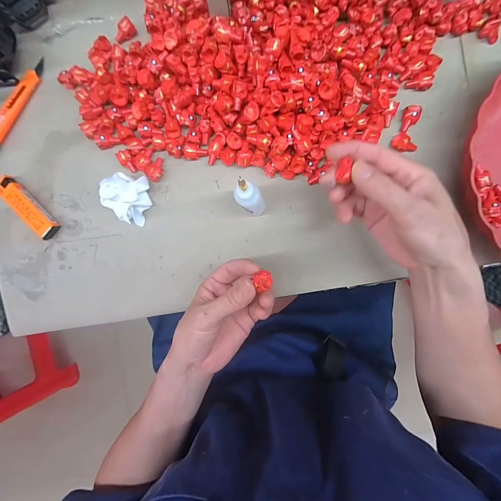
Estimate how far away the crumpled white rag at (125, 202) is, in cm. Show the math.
Endpoints: (122, 172), (122, 221)
Real size ~ 5.2 cm
Size in the image = 221 - 172 = 49 px
Focal length ~ 270 px
Depth = focal length * real size / size in the image = 270 * 5.2 / 49 = 28.7 cm
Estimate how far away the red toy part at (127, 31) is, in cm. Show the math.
Endpoints: (124, 16), (124, 42)
Real size ~ 2.9 cm
Size in the image = 42 - 16 = 26 px
Depth = focal length * real size / size in the image = 270 * 2.9 / 26 = 30.1 cm
